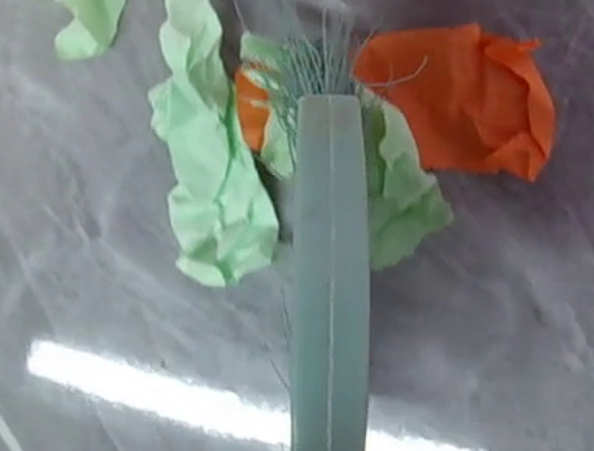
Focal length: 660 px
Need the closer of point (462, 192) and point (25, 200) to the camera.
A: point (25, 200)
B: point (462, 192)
B: point (462, 192)
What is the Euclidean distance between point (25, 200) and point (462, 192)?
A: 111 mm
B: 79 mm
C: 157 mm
C: 157 mm
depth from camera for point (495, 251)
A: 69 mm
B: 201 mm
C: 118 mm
B: 201 mm
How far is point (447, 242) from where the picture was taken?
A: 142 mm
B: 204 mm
B: 204 mm
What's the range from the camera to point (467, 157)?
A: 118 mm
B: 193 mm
B: 193 mm
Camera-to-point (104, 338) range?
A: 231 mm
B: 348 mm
A: 231 mm
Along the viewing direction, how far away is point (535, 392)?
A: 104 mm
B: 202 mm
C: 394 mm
B: 202 mm
